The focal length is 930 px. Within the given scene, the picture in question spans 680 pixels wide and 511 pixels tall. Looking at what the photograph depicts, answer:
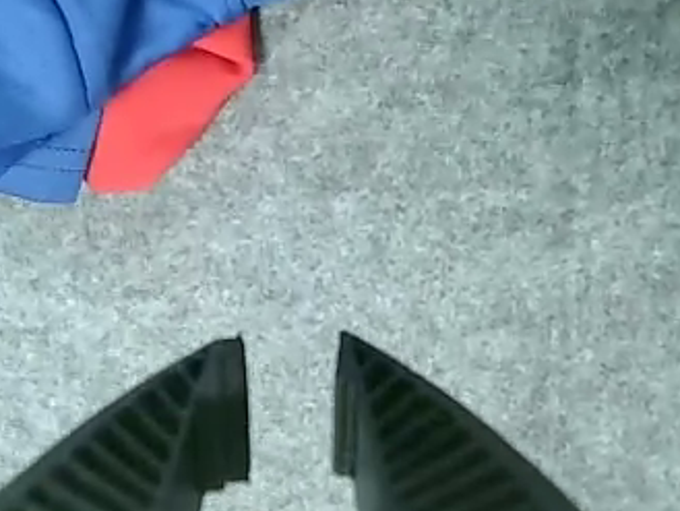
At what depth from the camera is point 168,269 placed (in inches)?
11.07

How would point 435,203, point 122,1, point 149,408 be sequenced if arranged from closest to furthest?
1. point 149,408
2. point 122,1
3. point 435,203

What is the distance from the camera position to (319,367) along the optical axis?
0.907 ft

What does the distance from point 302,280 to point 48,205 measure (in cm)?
8.4

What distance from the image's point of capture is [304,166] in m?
0.266

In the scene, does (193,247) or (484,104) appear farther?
(193,247)

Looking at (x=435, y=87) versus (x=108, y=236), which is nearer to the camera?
(x=435, y=87)

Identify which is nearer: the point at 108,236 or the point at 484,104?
the point at 484,104

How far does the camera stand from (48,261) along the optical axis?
0.290 m

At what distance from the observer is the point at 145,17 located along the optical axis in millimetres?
244

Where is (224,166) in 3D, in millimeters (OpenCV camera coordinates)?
(-34, -26, 271)

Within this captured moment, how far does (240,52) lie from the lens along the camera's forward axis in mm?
254

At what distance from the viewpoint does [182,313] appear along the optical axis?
28.3 centimetres

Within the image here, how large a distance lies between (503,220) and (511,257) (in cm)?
1.1

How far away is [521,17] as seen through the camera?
0.809 ft

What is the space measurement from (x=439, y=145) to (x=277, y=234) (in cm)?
5.3

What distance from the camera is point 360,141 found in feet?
0.858

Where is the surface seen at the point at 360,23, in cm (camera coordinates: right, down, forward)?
(0.6, -6.4, 25.6)

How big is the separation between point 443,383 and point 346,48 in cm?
9.9

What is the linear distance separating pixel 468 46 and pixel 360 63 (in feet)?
0.097

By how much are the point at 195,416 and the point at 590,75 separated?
0.168 metres

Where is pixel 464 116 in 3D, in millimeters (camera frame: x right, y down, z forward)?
(34, -38, 254)

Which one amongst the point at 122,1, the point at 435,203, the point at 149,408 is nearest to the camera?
the point at 149,408
